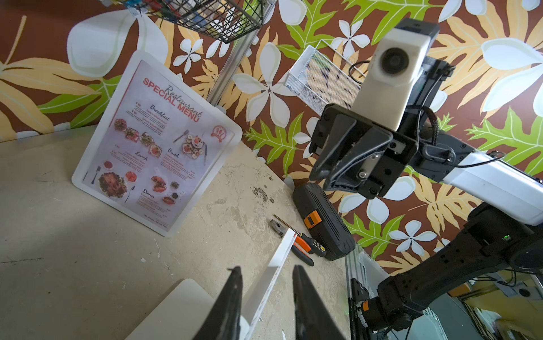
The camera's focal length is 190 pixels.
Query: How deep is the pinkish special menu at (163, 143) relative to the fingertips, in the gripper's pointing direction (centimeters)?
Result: The pinkish special menu at (163, 143) is 20.3 cm ahead.
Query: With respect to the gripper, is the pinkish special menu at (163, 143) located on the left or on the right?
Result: Hmm, left.
